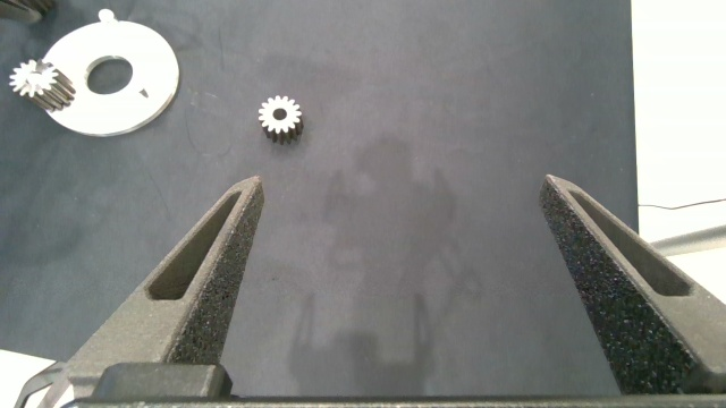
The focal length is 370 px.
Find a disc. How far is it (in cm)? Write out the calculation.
Pixel: (153, 84)
Edge pixels: (52, 118), (164, 39)
Size in the image = sqrt((164 - 52)**2 + (118 - 39)**2) = 137 px
Actual size ~ 13.9 cm
Distance = focal length * actual size / size in the image = 370 * 13.9 / 137 = 37.5 cm
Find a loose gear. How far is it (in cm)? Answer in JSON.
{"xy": [279, 116], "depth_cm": 37.9}
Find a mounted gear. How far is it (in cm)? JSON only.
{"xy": [36, 83], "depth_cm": 35.1}
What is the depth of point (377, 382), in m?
0.330
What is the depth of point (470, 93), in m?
0.421
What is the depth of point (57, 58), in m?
0.390
